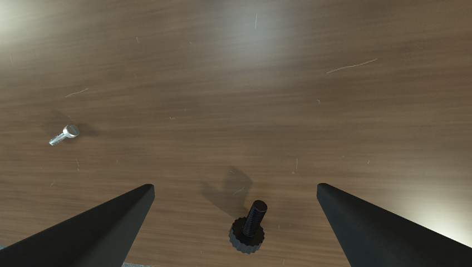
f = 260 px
Sideways adjustment for the bolt near (67,132)?
Answer: 14.4 cm left
Determine the vertical component, in the gripper camera image, of the bolt near (247,231)'s offset from the gripper's pointing line.
Answer: 6.6 cm down
Would the gripper still be short of the bolt near (67,132) after advancing 6 cm in the direction it points? Reply YES or NO.
Answer: YES
Starting from the current fingertip position, how should the arm move in the gripper frame to reach the surface at (279,118)?
Answer: 3.0 cm right / 2.7 cm up / 5.4 cm forward
The bolt near (247,231): how far in front of the fingers, along the direction the hand points?
Answer: roughly 5.8 cm
Before approaching the surface at (440,116), how far must I move horizontally and vertically to be lined up?
Answer: 12.1 cm right / 3.4 cm up
